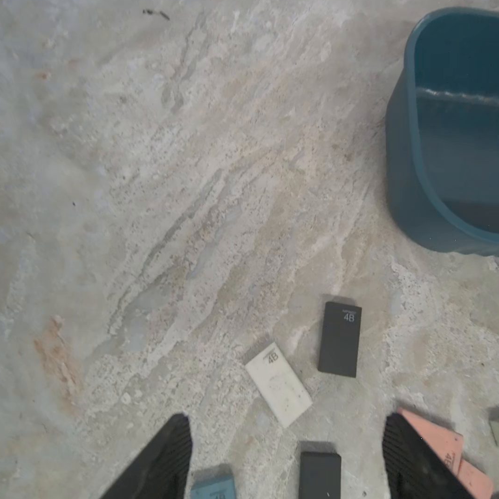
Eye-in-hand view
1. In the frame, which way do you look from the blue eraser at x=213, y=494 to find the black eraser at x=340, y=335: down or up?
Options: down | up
up
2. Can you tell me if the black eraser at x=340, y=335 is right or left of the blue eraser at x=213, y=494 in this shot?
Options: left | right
right
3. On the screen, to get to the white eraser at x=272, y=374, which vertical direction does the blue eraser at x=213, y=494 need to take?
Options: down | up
up
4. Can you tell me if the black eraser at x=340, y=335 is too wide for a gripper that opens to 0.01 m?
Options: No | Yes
Yes
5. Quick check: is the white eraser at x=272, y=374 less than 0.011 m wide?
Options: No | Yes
No
